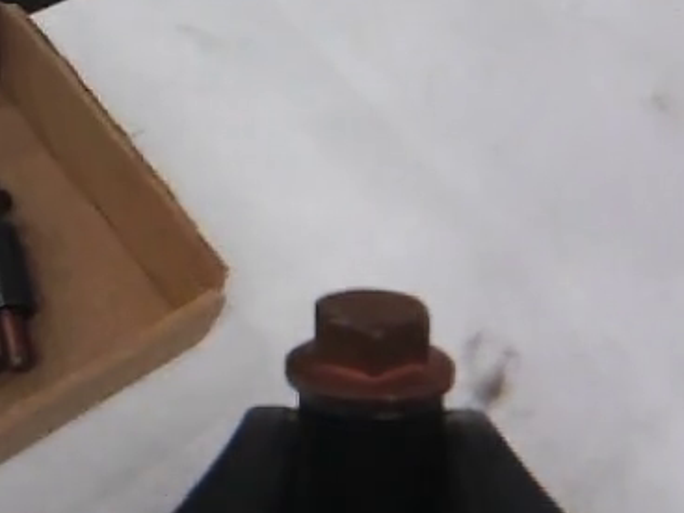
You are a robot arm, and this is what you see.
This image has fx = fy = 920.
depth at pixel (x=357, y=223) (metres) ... 0.388
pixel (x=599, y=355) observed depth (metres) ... 0.387
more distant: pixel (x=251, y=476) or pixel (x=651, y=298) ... pixel (x=651, y=298)
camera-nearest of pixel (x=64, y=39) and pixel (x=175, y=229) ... pixel (x=175, y=229)
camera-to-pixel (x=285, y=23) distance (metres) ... 0.436
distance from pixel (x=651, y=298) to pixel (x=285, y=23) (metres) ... 0.212
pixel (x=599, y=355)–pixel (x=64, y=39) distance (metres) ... 0.265
